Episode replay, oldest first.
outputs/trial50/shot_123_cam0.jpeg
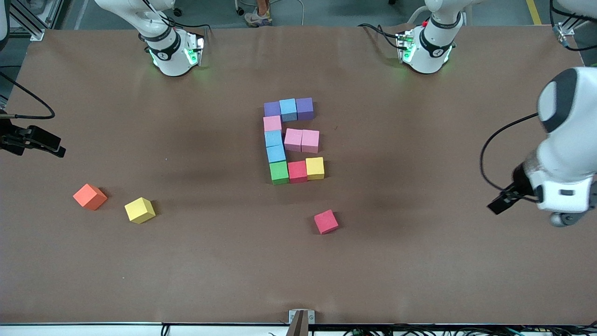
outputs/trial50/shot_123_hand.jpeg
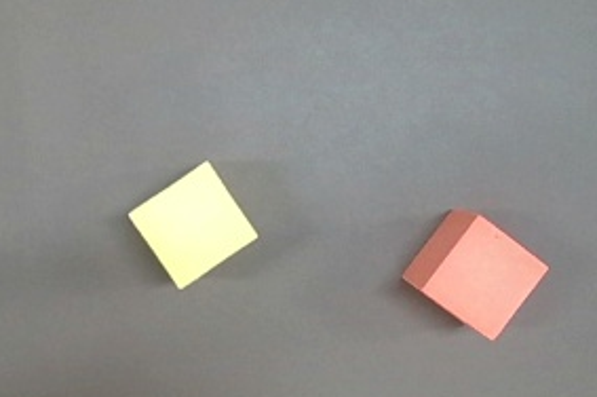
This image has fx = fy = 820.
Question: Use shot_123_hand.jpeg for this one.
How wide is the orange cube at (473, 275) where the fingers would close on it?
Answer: Approx. 7.7 cm

